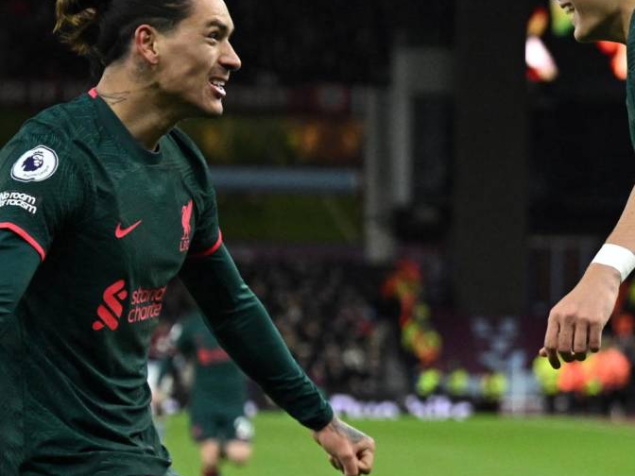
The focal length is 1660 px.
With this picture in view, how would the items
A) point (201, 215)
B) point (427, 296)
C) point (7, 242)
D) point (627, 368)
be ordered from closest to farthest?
1. point (7, 242)
2. point (201, 215)
3. point (627, 368)
4. point (427, 296)

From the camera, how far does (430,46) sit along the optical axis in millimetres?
39197

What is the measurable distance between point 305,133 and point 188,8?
3589 centimetres

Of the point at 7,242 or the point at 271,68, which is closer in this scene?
the point at 7,242

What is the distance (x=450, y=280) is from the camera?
38131 millimetres

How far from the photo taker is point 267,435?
25.4 m

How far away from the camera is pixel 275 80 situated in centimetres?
3906

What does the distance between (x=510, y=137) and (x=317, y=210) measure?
21.1 feet

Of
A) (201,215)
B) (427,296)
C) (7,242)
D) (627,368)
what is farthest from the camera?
(427,296)

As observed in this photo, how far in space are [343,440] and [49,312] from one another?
3.44ft

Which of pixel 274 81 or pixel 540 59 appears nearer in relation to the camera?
pixel 540 59

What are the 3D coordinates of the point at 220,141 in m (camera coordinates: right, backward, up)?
(-2.35, -40.43, 2.36)

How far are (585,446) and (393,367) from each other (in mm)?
11369

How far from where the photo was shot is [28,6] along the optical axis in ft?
127

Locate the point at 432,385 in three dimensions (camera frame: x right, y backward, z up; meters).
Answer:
(2.25, -32.49, -2.89)

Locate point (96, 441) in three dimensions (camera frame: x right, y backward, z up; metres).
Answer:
(-0.53, -4.07, -0.49)

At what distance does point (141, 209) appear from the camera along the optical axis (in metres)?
4.14

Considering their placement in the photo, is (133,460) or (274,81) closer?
(133,460)

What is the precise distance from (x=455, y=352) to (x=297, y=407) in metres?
32.2

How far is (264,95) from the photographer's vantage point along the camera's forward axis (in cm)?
3948

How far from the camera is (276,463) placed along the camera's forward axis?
20.1 m

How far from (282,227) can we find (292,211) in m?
0.47

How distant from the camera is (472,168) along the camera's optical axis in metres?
36.1
